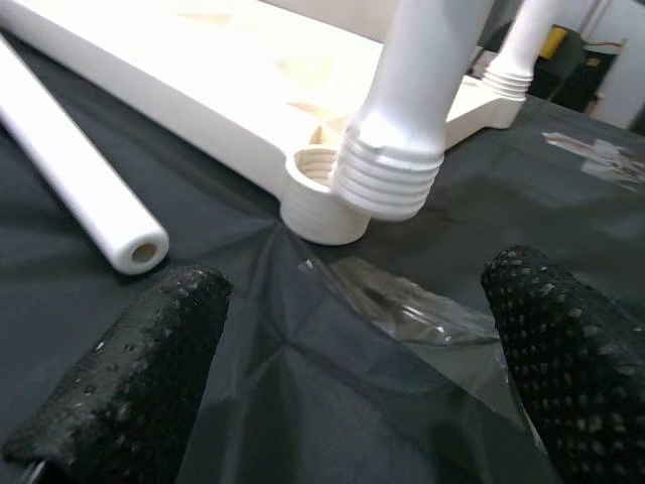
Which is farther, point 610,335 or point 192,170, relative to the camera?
point 192,170

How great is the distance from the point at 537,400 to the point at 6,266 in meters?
0.203

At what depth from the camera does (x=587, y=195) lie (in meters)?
0.376

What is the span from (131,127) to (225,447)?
24.0 centimetres

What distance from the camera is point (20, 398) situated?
5.12 inches

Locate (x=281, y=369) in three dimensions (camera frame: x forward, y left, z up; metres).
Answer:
(0.160, 0.017, -0.050)

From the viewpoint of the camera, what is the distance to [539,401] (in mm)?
75

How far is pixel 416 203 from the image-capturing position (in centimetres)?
19.4

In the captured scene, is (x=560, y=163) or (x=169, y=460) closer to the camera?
(x=169, y=460)

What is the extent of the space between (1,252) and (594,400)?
0.220m

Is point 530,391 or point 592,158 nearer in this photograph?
point 530,391

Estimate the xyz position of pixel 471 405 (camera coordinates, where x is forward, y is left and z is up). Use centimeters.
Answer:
(16.3, -5.8, -6.6)

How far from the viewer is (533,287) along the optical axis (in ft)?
0.268

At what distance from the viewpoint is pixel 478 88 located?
1.518 feet

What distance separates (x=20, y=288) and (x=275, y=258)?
4.29 inches

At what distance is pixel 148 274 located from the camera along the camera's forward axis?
0.186 metres

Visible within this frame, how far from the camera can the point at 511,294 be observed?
8.8 cm

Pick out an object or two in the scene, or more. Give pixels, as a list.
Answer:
- corner socket (317, 166)
